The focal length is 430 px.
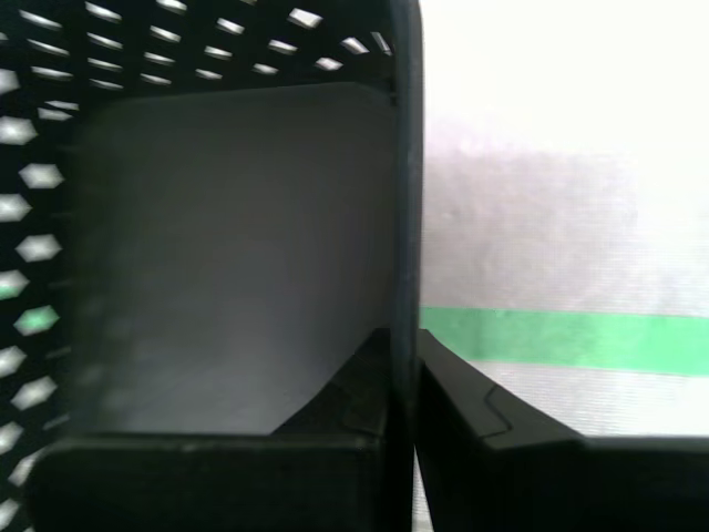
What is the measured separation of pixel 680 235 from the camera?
0.480 ft

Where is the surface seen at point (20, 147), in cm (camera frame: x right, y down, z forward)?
(-13.5, -4.8, 16.8)

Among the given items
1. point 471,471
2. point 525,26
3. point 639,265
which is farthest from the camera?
point 525,26

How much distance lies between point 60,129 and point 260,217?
9.7 cm

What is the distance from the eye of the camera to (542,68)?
0.542 ft

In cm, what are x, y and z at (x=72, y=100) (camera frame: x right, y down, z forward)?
(-12.0, -7.0, 17.6)

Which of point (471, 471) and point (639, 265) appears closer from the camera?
point (471, 471)

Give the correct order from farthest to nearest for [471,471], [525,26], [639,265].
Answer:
[525,26] → [639,265] → [471,471]

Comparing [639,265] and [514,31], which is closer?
[639,265]

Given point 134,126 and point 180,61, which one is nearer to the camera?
point 180,61

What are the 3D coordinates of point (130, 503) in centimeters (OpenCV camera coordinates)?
(-2.0, 2.0, 3.6)

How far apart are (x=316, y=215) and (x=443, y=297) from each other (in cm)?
5.7

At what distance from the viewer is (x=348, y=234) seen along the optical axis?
0.514ft

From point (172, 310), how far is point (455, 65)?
152mm

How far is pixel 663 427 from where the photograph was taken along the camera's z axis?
14.1cm

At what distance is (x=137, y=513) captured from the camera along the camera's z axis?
0.037m

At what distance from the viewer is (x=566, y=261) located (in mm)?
154

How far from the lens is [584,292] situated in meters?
0.151

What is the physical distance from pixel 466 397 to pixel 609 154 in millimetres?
129

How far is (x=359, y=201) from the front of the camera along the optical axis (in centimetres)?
15.6

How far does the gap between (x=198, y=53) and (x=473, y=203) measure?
0.373 ft

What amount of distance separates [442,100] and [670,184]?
8.8 cm

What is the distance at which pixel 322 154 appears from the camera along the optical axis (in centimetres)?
16.0
